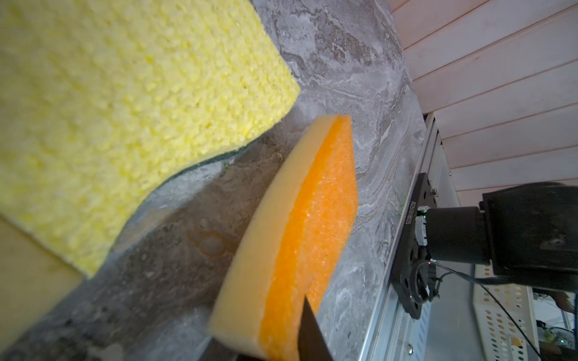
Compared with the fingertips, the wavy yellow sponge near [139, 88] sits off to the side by 0.04 m left.
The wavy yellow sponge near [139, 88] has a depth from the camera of 0.06 m.
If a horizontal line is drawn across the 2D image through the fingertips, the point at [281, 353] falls below it.
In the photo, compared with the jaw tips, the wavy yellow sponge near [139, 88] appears higher.
